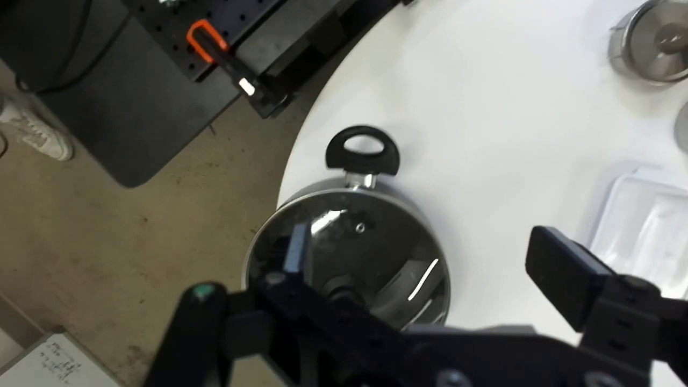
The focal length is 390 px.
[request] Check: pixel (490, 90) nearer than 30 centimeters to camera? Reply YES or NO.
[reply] NO
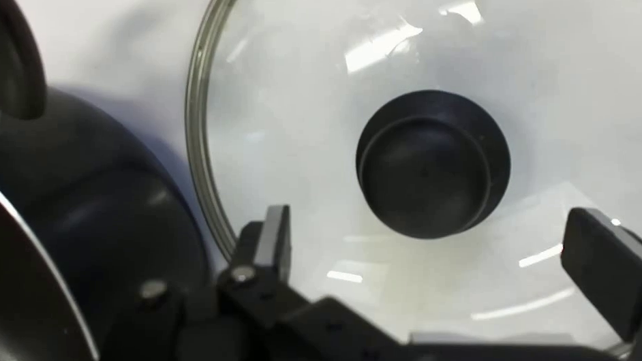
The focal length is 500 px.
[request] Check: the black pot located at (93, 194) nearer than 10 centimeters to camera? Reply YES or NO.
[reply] NO
